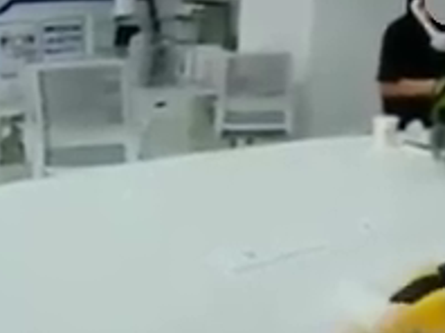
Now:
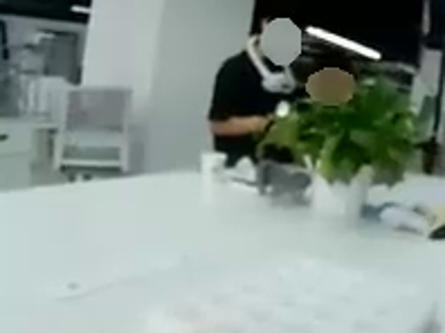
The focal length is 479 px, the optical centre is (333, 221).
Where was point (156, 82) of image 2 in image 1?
[315, 46]
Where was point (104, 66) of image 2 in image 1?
[261, 33]
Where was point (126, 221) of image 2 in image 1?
[301, 186]
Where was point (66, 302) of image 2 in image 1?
[243, 270]
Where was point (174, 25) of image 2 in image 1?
out of view
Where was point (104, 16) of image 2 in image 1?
out of view
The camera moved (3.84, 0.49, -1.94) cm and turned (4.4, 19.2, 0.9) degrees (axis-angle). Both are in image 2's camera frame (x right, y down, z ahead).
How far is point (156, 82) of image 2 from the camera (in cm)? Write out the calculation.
Match in image 1: (315, 46)
Lens distortion: too large to triangulate
Estimated depth ≈ 327.2 cm
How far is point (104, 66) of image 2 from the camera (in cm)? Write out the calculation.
Match in image 1: (261, 33)
Lens distortion: too large to triangulate
Estimated depth ≈ 347.6 cm
